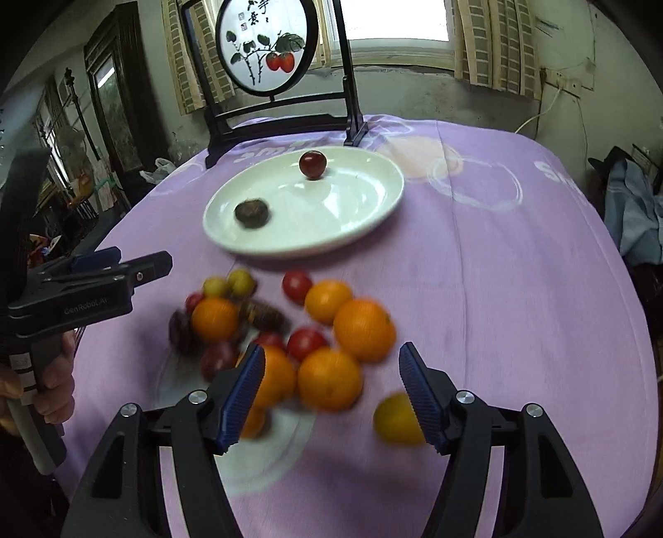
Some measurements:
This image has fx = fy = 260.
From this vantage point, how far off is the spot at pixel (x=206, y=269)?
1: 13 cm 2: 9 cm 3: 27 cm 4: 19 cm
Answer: 3
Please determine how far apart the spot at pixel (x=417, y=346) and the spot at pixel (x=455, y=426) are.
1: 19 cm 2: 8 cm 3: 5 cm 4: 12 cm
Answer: 4
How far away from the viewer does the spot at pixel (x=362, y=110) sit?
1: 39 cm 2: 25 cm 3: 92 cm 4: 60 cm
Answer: 3
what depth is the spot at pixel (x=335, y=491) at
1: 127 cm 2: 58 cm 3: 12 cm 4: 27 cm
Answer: 3
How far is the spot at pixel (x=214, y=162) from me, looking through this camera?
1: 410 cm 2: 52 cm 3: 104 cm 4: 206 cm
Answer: 2
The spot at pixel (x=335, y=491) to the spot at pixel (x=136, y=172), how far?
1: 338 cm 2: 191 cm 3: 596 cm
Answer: 2
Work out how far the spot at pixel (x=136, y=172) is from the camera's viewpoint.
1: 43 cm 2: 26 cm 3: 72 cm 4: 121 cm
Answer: 4
